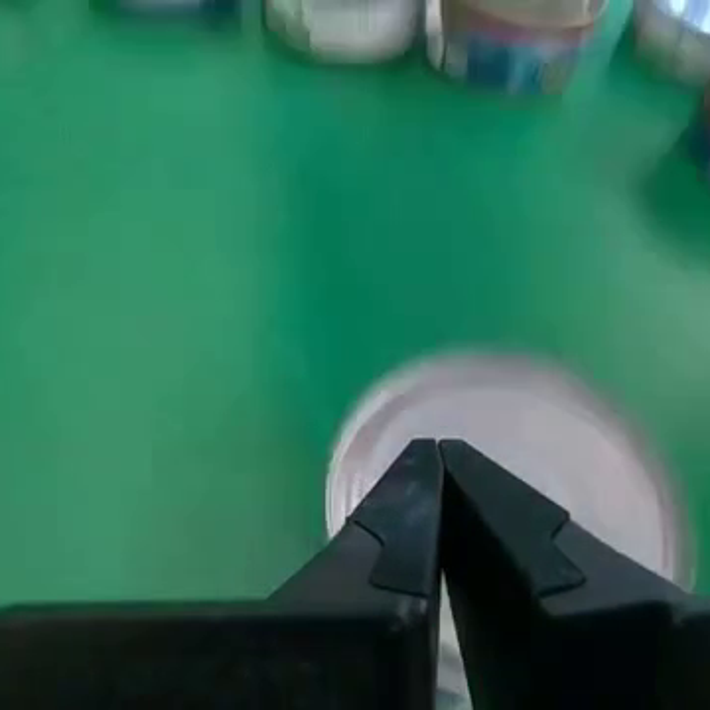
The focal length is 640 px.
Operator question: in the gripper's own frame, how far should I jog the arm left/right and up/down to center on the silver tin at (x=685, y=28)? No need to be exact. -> Right by 15 centimetres; up by 10 centimetres
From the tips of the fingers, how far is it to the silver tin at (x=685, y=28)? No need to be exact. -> Approximately 33 centimetres
